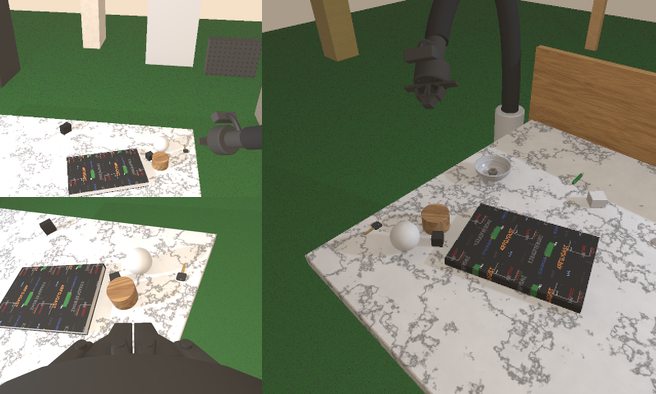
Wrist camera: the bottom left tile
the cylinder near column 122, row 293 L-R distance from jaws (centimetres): 1.8 to the left
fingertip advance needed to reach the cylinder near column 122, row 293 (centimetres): 20.3
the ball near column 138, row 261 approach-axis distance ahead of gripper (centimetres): 24.0
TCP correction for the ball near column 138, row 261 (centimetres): 1.3 to the right, then 0.5 up
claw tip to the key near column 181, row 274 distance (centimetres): 26.9
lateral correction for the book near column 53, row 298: left
